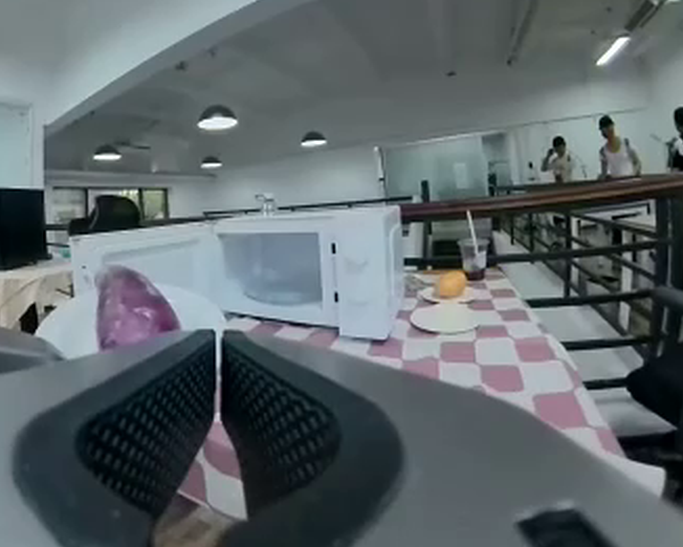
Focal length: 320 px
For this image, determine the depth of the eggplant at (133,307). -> Approximately 5.5 in.
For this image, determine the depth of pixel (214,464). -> Approximately 15.4 in.
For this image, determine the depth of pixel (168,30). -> Approximately 56.1 in.
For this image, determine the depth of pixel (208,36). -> Approximately 56.6 in.
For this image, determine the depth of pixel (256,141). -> Approximately 220.2 in.
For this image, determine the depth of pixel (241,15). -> Approximately 51.7 in.
